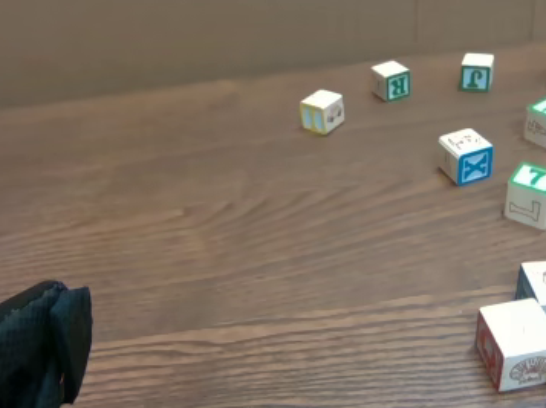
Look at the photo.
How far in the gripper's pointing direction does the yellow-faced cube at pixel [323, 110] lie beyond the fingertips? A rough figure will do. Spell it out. Three hundred fifty-four millimetres
